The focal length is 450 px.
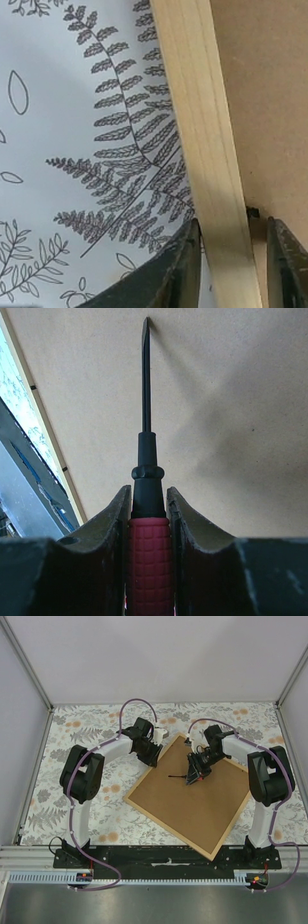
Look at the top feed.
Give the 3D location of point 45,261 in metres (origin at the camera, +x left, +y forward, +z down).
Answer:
(0.035, 0.156, 0.036)

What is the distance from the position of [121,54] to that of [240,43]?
0.035 meters

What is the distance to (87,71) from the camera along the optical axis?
138mm

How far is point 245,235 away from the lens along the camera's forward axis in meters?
0.140

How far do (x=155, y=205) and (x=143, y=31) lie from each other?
0.182 ft

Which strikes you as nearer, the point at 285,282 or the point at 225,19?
the point at 285,282

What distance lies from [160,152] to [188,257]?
44 mm

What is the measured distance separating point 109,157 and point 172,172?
2.0 cm

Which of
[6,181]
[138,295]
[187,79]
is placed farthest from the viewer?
[6,181]

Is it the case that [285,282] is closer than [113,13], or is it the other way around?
[285,282]

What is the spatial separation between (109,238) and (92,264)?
0.036 feet

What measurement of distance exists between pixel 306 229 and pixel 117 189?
0.066 m

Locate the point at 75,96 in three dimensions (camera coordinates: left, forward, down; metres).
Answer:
(0.023, 0.140, -0.017)

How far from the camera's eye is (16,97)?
0.140m

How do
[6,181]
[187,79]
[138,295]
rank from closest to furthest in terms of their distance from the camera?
[138,295], [187,79], [6,181]

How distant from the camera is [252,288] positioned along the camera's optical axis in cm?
14.6

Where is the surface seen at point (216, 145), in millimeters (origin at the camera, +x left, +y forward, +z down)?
(-19, 131, -2)

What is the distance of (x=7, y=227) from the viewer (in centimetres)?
15.2

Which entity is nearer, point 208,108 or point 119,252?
point 208,108

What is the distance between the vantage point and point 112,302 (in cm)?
8.2

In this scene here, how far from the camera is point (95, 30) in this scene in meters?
0.135

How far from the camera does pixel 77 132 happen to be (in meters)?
0.143

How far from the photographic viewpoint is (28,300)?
16.0cm
